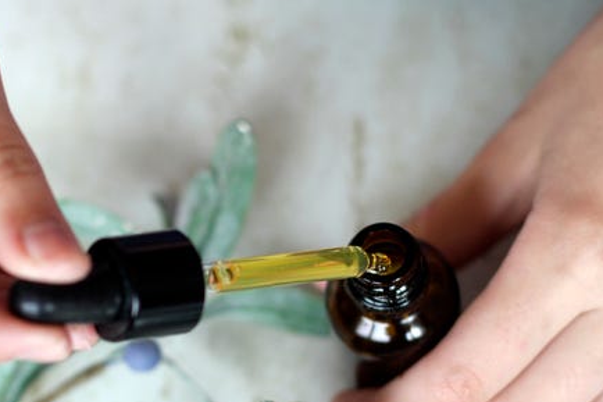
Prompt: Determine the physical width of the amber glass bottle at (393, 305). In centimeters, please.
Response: My estimate is 3.1 cm.

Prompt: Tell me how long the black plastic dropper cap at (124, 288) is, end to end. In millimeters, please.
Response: My estimate is 39 mm.

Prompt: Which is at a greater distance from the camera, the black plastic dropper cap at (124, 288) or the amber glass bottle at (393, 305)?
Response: The amber glass bottle, I'd say.

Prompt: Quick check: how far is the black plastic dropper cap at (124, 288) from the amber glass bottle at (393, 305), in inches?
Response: Around 3.0 in.

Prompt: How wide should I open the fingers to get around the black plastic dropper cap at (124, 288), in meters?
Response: Roughly 0.020 m.

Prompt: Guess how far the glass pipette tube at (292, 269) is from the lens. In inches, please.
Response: Roughly 12.0 in from the viewpoint.

